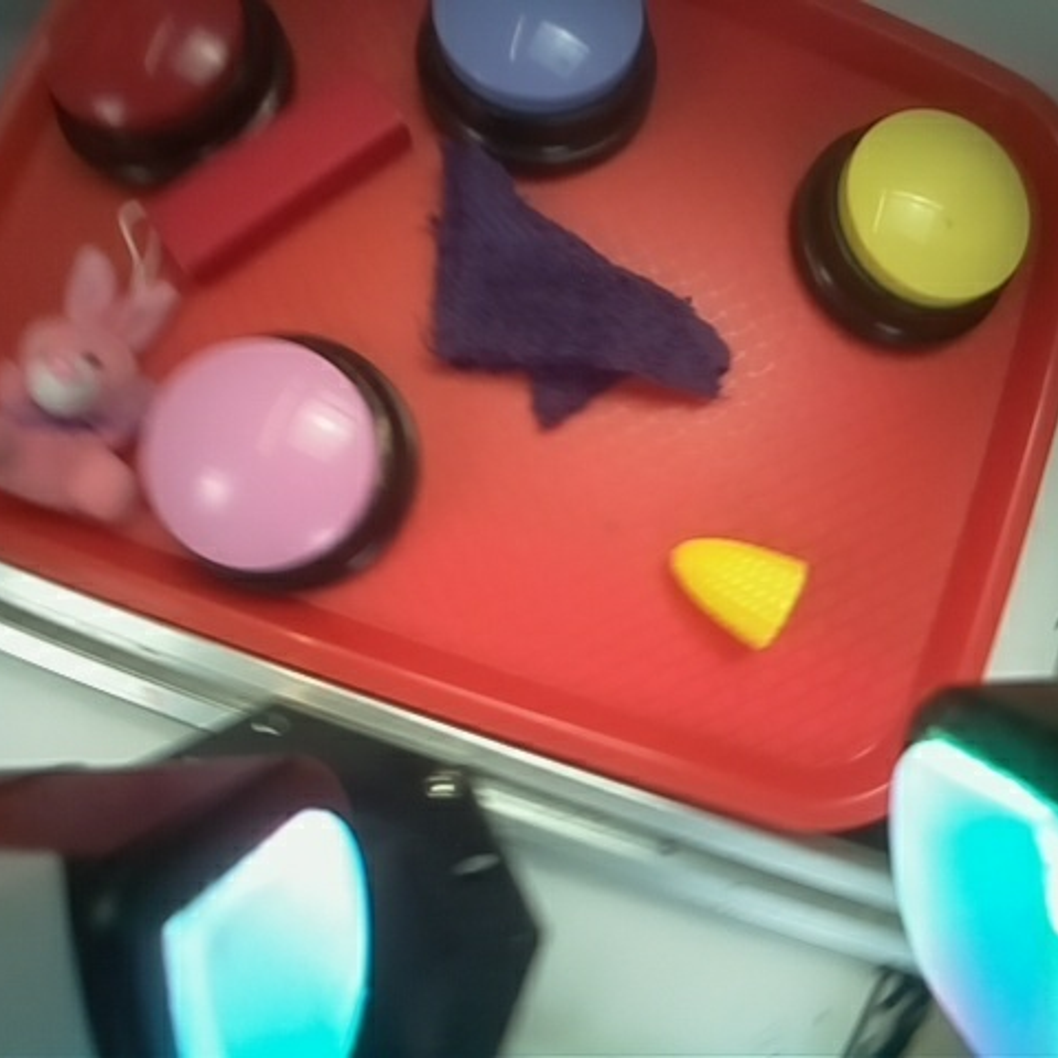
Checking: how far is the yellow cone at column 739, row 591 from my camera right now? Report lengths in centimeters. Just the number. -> 23.4
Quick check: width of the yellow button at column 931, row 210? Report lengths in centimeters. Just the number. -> 6.9
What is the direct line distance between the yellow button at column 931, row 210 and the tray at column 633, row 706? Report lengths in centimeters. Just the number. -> 19.5
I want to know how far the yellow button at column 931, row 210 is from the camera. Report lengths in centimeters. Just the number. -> 23.6
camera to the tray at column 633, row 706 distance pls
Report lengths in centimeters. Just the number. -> 25.4
